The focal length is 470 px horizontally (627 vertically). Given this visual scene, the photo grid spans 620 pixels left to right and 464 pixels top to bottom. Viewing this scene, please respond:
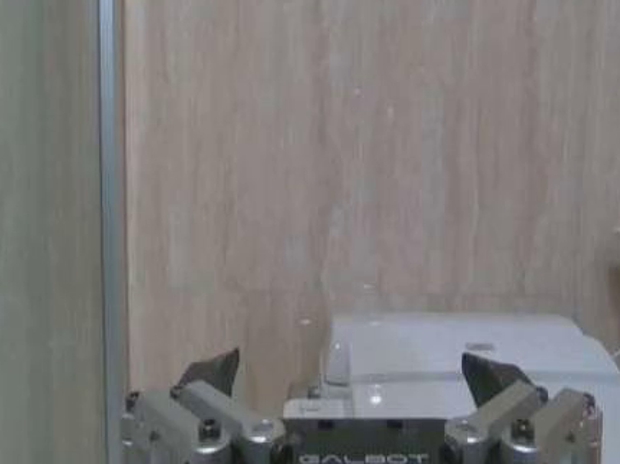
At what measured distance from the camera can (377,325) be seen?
729 millimetres

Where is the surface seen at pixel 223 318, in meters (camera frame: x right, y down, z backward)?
(-0.157, 0.119, -0.875)

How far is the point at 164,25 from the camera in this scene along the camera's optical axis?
2.738 ft

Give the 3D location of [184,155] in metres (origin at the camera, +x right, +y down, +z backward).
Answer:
(-0.223, -0.103, -0.851)

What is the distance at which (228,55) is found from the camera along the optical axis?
83.6 centimetres

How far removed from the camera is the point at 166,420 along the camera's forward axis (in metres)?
0.143

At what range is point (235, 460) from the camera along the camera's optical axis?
130mm

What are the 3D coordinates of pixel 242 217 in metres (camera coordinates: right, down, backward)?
(-0.121, -0.020, -0.860)

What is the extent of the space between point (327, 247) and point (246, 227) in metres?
0.150

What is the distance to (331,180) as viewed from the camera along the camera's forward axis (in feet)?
2.796

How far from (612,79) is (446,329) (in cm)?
49.5

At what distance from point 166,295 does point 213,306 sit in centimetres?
8.8

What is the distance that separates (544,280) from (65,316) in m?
0.859

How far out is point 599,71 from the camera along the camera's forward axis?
82.5 cm

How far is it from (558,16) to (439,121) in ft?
0.857

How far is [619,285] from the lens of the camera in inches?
33.93

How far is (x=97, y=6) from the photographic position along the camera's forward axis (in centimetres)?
78.7

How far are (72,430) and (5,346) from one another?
0.151m
